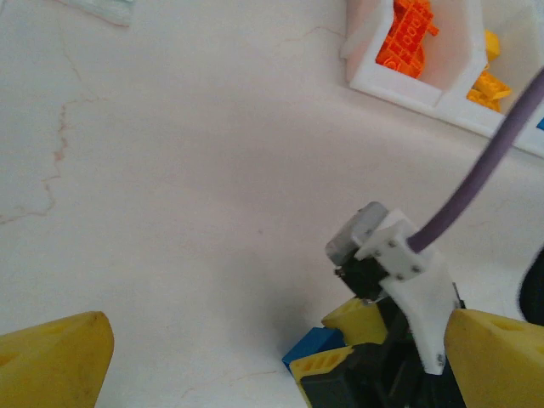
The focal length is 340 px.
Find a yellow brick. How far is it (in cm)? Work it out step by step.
Location: (494, 55)
Opposite edges: (491, 32), (494, 59)
Apparent size = √((494 − 491)² + (59 − 32)²) = 27 px
True size ≈ 3.6 cm
Depth = focal length × true size ÷ apparent size = 340 × 3.6 ÷ 27 = 45.3 cm
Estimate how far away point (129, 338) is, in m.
0.234
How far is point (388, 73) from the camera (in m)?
0.334
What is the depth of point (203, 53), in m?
0.308
